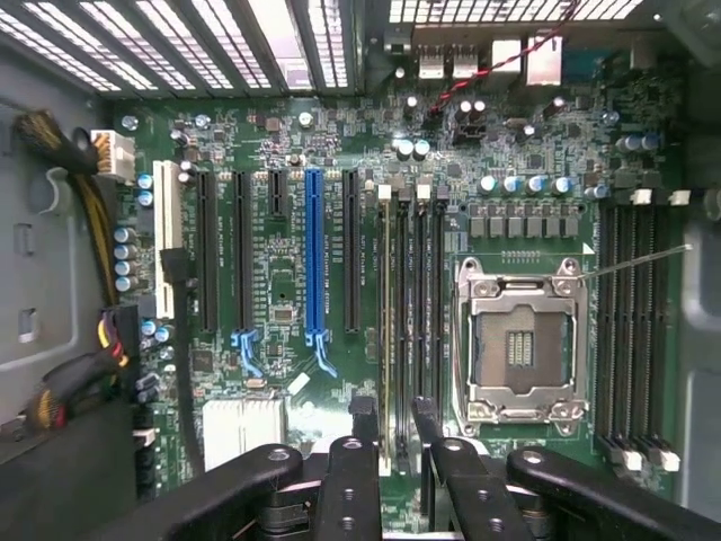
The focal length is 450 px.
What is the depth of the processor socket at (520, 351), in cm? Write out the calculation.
Physical span ≈ 8.3 cm
Edge pixels: (520, 276), (520, 422)
Span in the image = 422 - 276 = 146 px
Depth = focal length × physical span / span in the image = 450 × 8.3 / 146 = 25.6 cm
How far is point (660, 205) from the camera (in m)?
0.236
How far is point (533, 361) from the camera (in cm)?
25.1
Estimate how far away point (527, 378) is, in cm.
25.1
